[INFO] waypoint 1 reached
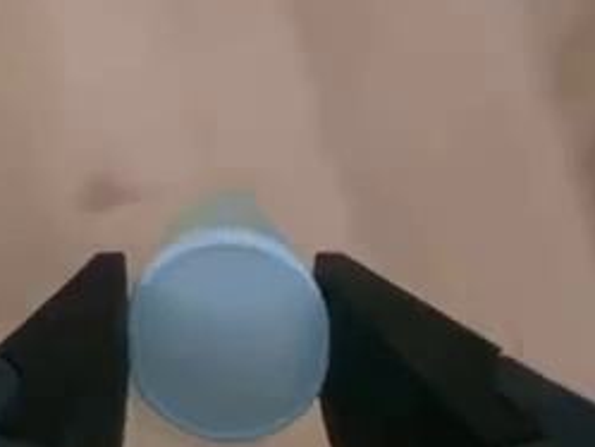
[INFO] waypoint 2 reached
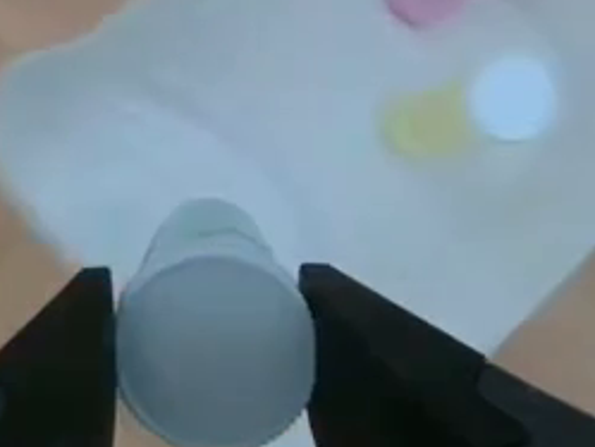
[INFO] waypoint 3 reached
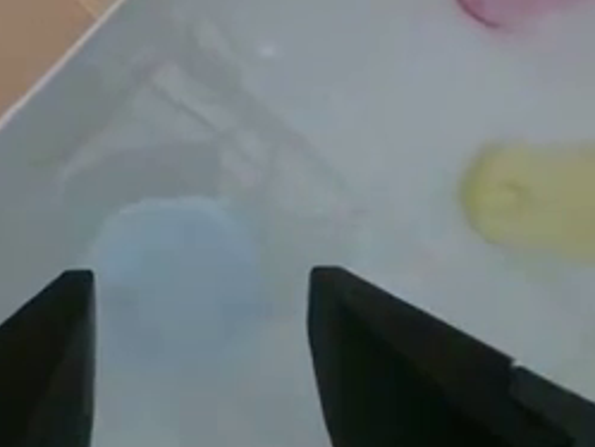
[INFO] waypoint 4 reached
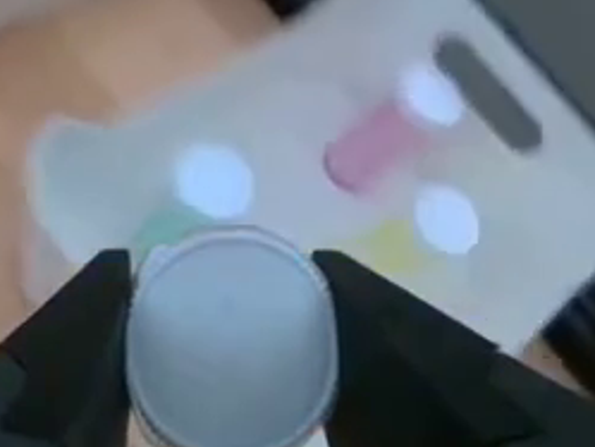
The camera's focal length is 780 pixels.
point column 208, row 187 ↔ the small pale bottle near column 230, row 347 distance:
16.8 centimetres
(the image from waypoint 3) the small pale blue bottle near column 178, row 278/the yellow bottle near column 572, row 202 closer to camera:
The yellow bottle
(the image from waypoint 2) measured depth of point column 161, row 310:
9.3 centimetres
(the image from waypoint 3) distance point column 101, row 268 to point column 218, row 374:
3.6 centimetres
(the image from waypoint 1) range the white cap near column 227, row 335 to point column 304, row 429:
20.6 centimetres
